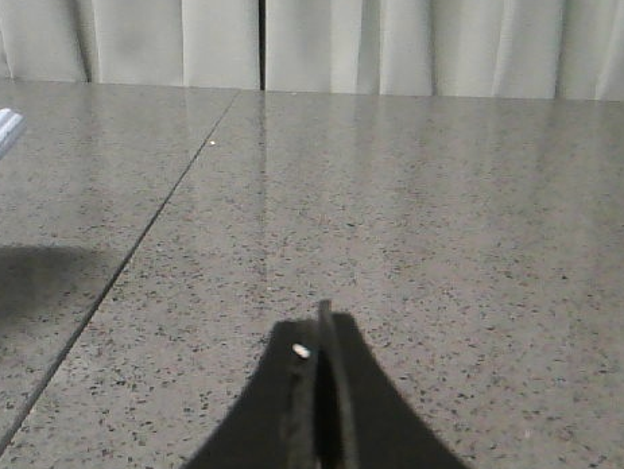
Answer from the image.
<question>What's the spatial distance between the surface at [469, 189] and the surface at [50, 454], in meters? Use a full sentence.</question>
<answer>A string stretched from the surface at [469, 189] to the surface at [50, 454] would measure 0.329 m.</answer>
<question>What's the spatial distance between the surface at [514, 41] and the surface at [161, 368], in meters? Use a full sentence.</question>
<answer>A string stretched from the surface at [514, 41] to the surface at [161, 368] would measure 0.557 m.</answer>
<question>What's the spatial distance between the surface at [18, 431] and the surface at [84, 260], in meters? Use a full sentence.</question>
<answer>A string stretched from the surface at [18, 431] to the surface at [84, 260] would measure 0.130 m.</answer>
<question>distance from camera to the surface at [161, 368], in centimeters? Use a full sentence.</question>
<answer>From where the picture was taken, the surface at [161, 368] is about 28.0 cm away.</answer>
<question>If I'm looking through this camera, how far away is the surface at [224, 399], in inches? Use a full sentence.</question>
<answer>The z-distance from the camera to the surface at [224, 399] is 10.4 in.</answer>
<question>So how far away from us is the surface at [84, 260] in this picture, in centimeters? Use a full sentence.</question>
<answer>The camera is separated from the surface at [84, 260] by 36.1 cm.</answer>
